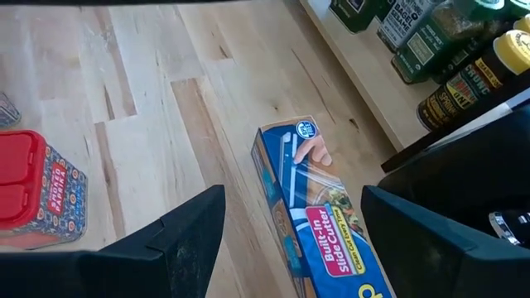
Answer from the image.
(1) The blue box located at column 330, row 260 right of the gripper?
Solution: yes
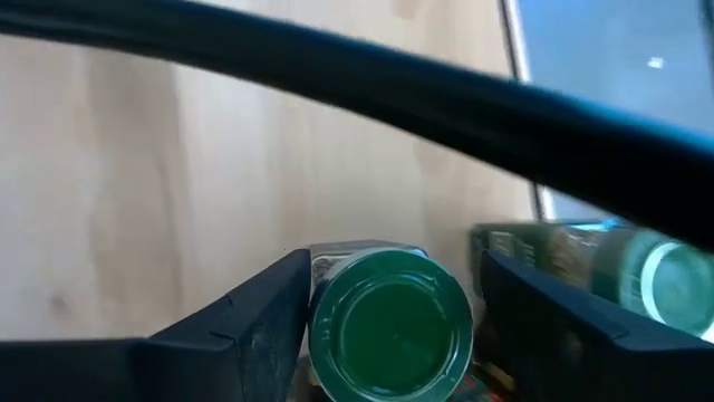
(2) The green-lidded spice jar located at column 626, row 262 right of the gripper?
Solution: yes
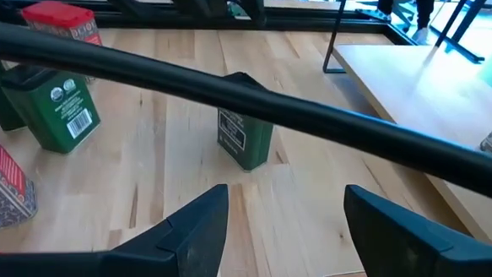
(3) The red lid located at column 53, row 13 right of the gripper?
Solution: no
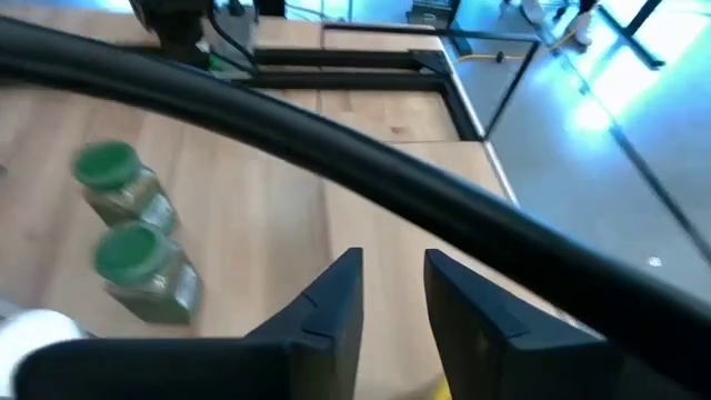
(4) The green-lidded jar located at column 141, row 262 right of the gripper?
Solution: no
